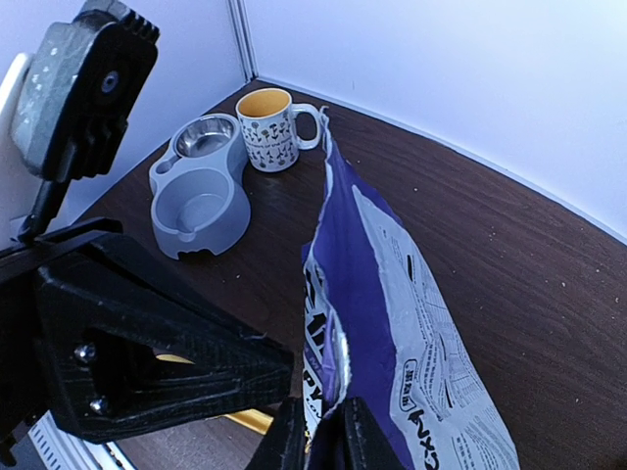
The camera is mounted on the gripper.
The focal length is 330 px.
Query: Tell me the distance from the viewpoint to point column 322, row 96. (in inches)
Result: 27.7
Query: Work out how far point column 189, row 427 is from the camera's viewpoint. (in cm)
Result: 32.8
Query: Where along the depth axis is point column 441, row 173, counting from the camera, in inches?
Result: 21.1
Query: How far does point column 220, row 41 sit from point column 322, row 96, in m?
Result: 0.290
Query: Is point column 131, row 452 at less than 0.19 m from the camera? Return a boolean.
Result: false
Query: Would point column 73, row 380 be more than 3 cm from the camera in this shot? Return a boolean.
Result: true
